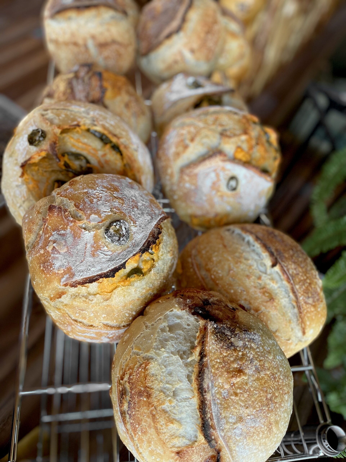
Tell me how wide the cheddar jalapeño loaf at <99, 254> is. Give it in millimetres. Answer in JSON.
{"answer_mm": 160}
